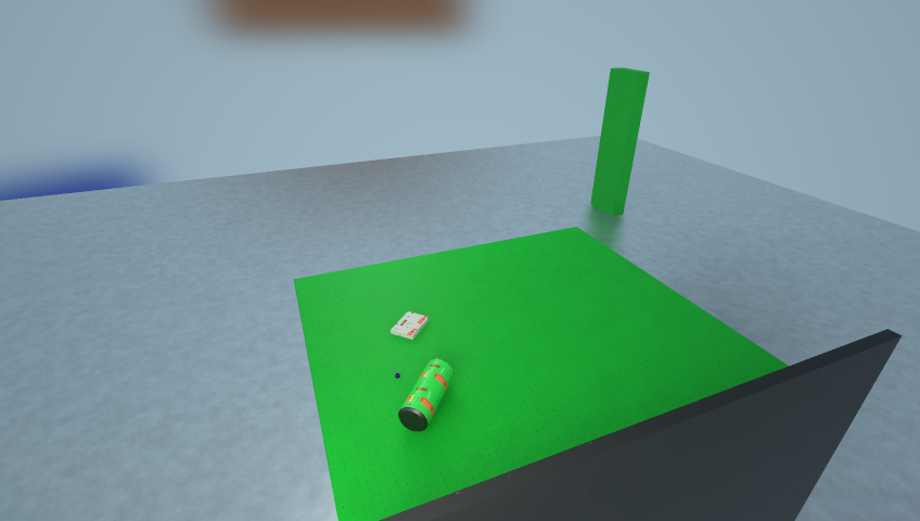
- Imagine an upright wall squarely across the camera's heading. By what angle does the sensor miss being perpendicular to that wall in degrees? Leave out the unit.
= 61
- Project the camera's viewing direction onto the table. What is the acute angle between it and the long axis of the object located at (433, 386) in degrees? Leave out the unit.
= 19
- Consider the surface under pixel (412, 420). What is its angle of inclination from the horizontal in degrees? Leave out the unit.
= 90
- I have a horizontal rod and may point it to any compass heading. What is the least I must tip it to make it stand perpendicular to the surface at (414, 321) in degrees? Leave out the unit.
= 89
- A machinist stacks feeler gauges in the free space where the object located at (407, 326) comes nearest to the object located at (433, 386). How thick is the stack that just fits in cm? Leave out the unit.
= 12.0
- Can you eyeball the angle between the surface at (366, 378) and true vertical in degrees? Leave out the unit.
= 90
